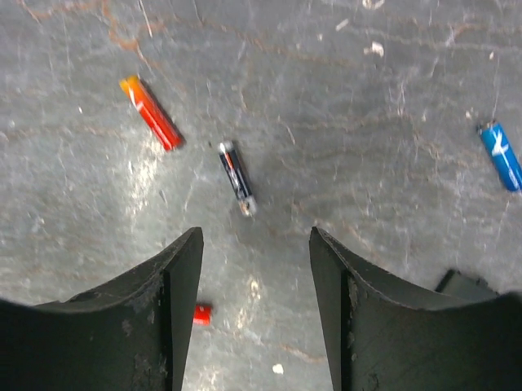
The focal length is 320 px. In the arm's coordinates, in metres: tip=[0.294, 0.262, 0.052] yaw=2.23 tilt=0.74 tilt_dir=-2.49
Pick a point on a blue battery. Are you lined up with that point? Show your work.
Blue battery: at (492, 133)
Spot straight below the gripper: (254, 217)
Error right in the image ≈ 0.130 m
Error up in the image ≈ 0.046 m
Image right, in the arm's axes = (cos(yaw), sin(yaw)) = (cos(2.23), sin(2.23)) = (-0.612, 0.790)
Image up, in the arm's axes = (-sin(yaw), cos(yaw)) = (-0.790, -0.612)
Move = error right × image right + error up × image up = 0.130 × (-0.612, 0.790) + 0.046 × (-0.790, -0.612) = (-0.116, 0.075) m
Goal = tip + move = (0.294, 0.262) + (-0.116, 0.075) = (0.178, 0.337) m
Length of the move = √((-0.116)² + 0.075²) = 0.138 m
Lined up (within 0.02 m)? 0.138 ≥ 0.02, so no
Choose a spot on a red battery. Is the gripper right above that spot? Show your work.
Red battery: at (133, 87)
Spot straight below the gripper: (254, 217)
Error right in the image ≈ -0.063 m
Error up in the image ≈ 0.073 m
Image right, in the arm's axes = (cos(yaw), sin(yaw)) = (cos(2.23), sin(2.23)) = (-0.612, 0.790)
Image up, in the arm's axes = (-sin(yaw), cos(yaw)) = (-0.790, -0.612)
Move = error right × image right + error up × image up = -0.063 × (-0.612, 0.790) + 0.073 × (-0.790, -0.612) = (-0.019, -0.094) m
Goal = tip + move = (0.294, 0.262) + (-0.019, -0.094) = (0.275, 0.168) m
Length of the move = √((-0.019)² + (-0.094)²) = 0.096 m
Lined up (within 0.02 m)? 0.096 ≥ 0.02, so no
